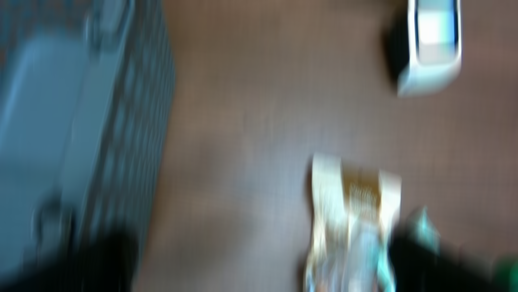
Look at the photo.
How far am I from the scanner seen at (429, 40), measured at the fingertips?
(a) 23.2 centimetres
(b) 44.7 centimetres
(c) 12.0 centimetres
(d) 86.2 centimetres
b
